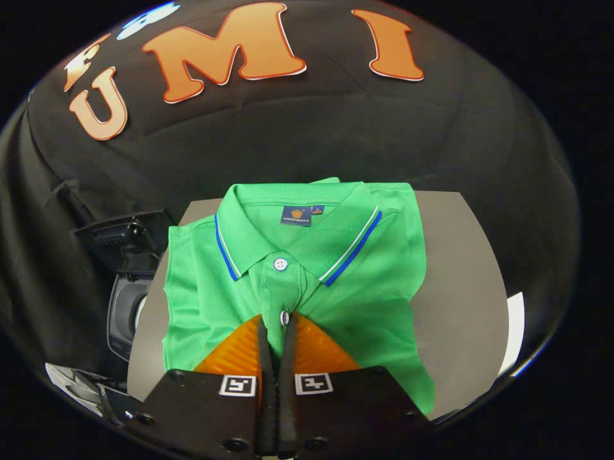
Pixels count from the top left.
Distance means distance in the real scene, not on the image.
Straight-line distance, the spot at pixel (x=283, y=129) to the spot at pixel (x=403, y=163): 14.3 inches.
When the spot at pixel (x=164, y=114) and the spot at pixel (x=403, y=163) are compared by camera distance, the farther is the spot at pixel (x=403, y=163).
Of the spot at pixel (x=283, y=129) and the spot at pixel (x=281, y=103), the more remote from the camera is the spot at pixel (x=283, y=129).
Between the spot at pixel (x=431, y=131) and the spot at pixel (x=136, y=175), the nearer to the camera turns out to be the spot at pixel (x=431, y=131).
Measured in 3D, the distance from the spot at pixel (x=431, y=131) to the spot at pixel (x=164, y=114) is 29.3 inches.
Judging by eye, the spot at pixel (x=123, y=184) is 22.1 inches from the camera.
